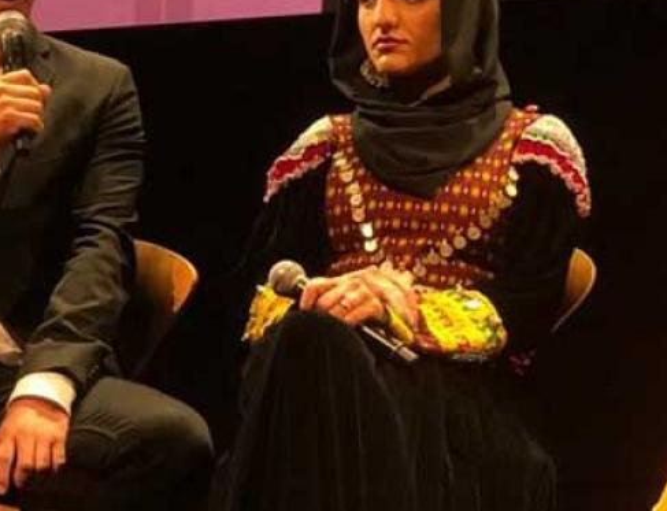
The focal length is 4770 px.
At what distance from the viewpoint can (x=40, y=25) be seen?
31.0ft

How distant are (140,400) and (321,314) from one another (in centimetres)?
29

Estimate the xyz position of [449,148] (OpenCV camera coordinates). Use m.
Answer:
(0.17, -0.15, 6.88)

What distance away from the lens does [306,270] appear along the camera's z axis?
7.01m

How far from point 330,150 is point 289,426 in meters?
0.88

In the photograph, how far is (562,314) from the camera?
693cm

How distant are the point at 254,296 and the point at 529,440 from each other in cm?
53

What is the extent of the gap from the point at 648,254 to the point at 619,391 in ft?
0.90

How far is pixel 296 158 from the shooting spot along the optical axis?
278 inches

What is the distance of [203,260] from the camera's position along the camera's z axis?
9362 millimetres

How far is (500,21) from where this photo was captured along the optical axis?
8.76m

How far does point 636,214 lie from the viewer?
28.7 ft

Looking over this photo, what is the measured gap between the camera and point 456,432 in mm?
6425

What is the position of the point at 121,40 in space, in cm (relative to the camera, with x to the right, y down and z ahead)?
(-42, -43, 947)

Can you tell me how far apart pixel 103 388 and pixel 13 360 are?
191 mm

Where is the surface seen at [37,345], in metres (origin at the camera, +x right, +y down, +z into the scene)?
(-0.39, 0.12, 6.35)

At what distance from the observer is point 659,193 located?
8700 millimetres

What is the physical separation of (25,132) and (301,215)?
0.90 m
